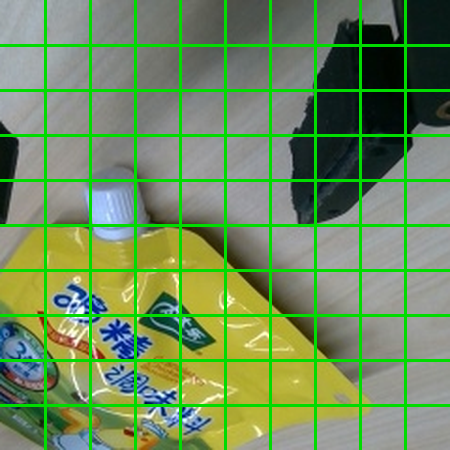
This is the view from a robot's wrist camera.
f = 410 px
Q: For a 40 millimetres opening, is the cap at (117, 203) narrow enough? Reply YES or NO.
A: YES.
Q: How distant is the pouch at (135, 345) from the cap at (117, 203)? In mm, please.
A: The actual distance between the cap at (117, 203) and the pouch at (135, 345) is close to 75 millimetres.
